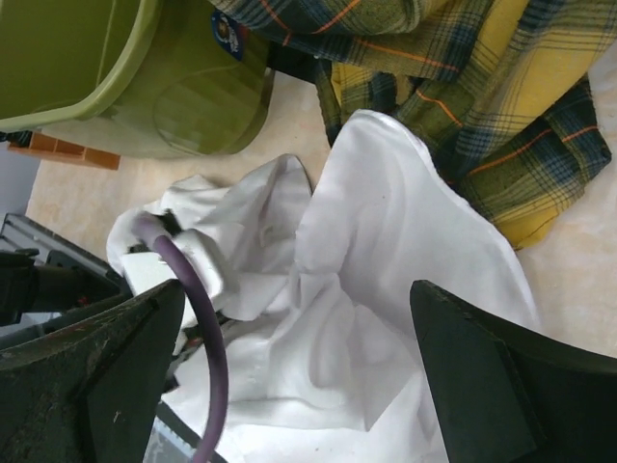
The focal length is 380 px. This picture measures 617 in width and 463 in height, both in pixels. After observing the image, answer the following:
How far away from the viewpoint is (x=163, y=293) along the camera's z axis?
12.5 cm

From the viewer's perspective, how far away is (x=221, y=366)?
0.136m

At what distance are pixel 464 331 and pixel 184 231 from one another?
14.3 centimetres

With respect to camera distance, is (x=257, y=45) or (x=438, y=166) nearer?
(x=438, y=166)

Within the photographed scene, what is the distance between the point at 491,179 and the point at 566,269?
0.078 m

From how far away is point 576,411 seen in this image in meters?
0.061

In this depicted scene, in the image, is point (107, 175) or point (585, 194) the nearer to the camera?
point (585, 194)

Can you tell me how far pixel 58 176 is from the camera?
2.033 feet

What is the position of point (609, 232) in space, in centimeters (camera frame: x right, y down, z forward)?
(19.6, -0.1, 24.3)

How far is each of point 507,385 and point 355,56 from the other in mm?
219

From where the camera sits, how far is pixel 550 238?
0.850 feet

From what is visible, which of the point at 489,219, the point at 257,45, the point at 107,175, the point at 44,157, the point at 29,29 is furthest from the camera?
the point at 44,157

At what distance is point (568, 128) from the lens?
0.782 feet

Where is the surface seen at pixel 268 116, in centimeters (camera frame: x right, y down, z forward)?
(-4.3, -12.7, 40.5)

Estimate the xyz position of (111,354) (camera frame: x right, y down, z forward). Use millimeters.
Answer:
(-47, 29, 90)

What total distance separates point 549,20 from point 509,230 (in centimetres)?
12.9

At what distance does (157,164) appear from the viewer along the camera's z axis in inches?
19.26

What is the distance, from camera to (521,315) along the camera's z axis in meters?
0.244

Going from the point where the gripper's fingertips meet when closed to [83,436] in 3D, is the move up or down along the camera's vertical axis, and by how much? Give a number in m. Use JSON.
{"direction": "down", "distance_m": 0.023}

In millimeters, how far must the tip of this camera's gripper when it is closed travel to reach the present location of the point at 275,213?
200

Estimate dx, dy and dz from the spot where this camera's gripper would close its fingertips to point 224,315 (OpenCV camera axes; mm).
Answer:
(-57, 38, 121)

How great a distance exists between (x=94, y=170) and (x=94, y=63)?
0.159 m

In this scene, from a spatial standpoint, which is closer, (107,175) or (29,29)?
(29,29)

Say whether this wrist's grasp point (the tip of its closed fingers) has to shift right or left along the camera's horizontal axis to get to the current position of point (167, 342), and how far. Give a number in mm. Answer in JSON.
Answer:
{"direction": "left", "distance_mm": 44}

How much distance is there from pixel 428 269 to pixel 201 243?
0.509 ft

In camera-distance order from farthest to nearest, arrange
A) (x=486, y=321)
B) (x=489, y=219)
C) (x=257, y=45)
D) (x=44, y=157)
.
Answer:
(x=44, y=157) → (x=257, y=45) → (x=489, y=219) → (x=486, y=321)

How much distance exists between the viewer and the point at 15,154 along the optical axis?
681 millimetres
